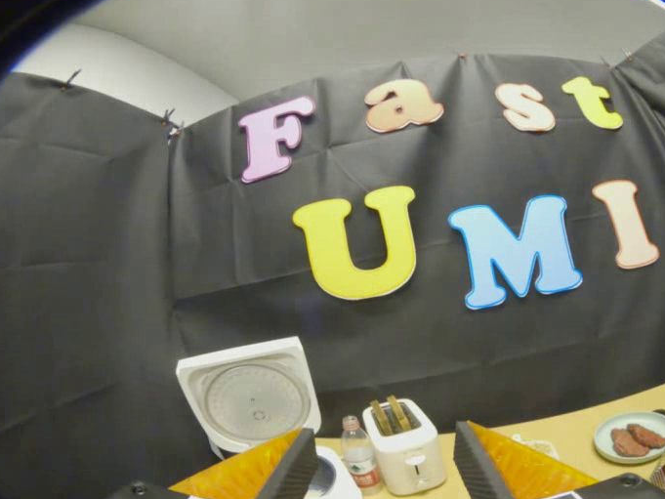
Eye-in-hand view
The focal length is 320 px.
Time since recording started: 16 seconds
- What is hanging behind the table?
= A black cloth backdrop
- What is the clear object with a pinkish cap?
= Bottle
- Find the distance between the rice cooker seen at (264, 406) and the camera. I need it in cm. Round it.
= 53
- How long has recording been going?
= 16 seconds
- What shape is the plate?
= The plate is round.
